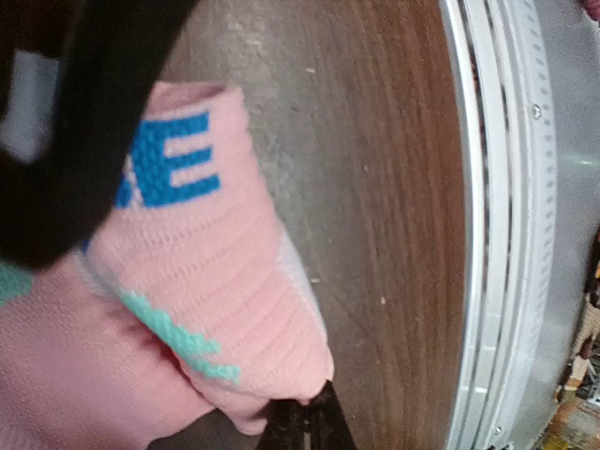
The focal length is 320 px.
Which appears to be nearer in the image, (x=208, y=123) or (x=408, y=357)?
(x=208, y=123)

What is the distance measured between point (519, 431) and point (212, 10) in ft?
1.623

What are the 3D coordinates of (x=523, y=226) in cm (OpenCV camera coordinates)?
(13.6, -0.5, 16.8)

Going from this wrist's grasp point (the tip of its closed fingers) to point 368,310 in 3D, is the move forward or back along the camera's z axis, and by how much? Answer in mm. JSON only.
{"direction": "forward", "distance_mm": 20}

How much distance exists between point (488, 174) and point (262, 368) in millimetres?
141

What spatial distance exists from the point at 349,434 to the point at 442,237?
9.2 cm

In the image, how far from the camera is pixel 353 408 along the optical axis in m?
0.120

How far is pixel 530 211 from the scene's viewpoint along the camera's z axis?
0.170 m

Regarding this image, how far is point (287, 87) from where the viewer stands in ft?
0.278

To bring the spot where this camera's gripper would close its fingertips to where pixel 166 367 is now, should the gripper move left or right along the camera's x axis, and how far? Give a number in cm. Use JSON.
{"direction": "left", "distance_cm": 3.7}

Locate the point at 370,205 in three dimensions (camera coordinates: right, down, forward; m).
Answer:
(0.021, -0.010, 0.106)

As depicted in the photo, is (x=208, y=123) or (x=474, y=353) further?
(x=474, y=353)

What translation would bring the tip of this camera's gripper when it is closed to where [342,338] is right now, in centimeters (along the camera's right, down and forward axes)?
(1.1, -1.5, 1.7)

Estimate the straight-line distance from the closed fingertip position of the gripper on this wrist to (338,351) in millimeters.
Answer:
22

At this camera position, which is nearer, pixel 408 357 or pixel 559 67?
pixel 408 357

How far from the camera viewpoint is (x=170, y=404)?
0.071 meters

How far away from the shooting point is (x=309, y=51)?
0.086 m

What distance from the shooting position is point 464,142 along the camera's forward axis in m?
0.128

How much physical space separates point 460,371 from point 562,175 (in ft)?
0.594

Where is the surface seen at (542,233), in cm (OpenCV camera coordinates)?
(17.0, 0.0, 18.7)

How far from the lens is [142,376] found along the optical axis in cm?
6.6

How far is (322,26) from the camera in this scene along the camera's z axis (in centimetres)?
8.6

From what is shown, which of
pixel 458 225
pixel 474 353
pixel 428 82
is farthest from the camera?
pixel 474 353

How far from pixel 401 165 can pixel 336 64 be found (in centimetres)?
4.3

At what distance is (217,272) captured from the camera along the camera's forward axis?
0.181 ft

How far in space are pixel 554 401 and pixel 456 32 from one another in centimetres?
60.9

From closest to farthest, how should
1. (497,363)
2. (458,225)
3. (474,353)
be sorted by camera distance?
(458,225) < (474,353) < (497,363)
